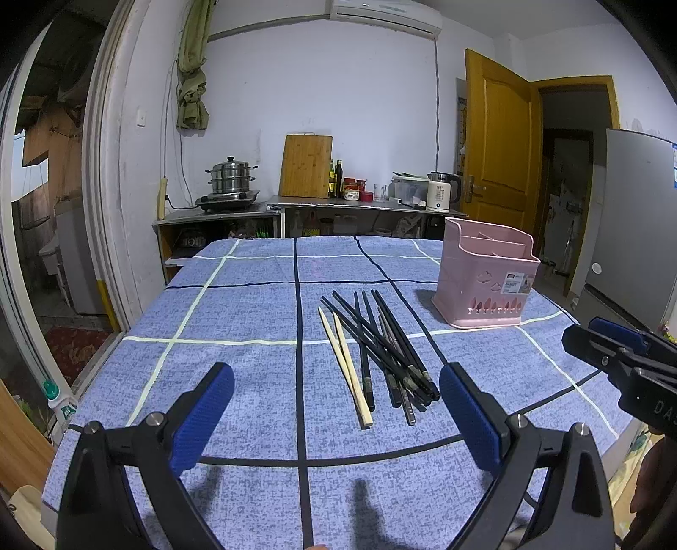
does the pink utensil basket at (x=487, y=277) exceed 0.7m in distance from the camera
Nope.
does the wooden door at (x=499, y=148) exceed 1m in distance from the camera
Yep.
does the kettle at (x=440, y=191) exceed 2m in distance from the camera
Nope.
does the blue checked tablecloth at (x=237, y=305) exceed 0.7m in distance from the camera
Nope.
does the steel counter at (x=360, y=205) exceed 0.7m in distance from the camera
Yep.
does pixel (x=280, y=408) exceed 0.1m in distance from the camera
Yep.
